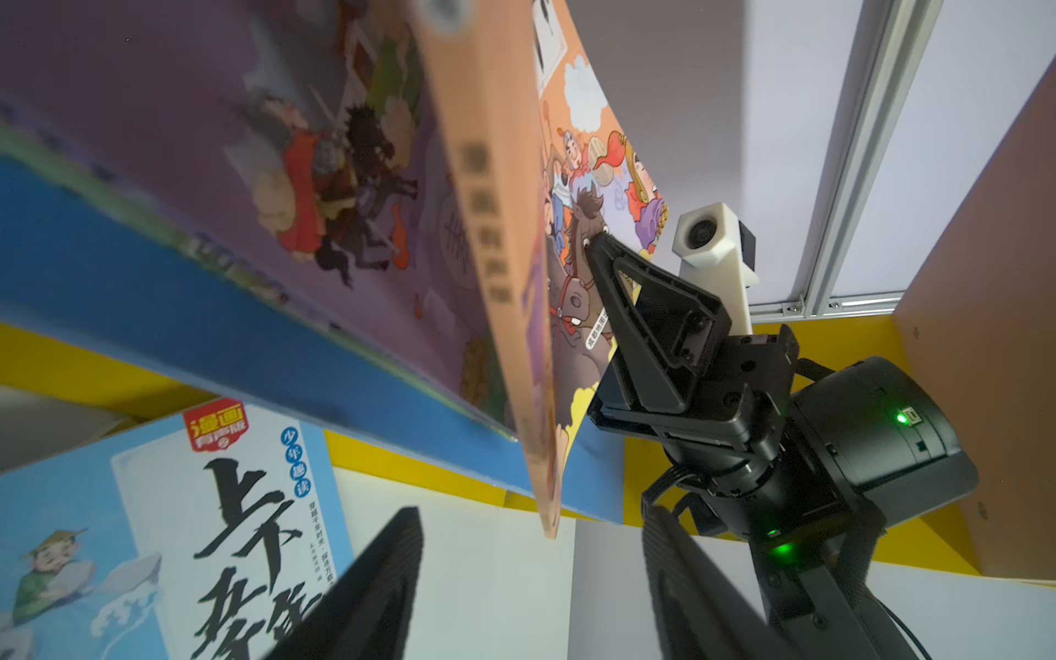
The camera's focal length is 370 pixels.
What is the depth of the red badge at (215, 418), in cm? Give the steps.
Real size ~ 2.2 cm
Edges: (211, 402), (223, 449)
Size in pixels = sqrt((223 - 211)**2 + (449 - 402)**2) = 49 px
Depth = focal length * real size / size in pixels = 370 * 2.2 / 49 = 16.6 cm
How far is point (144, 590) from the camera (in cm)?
14.5
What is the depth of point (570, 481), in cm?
25.6
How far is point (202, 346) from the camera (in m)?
0.077
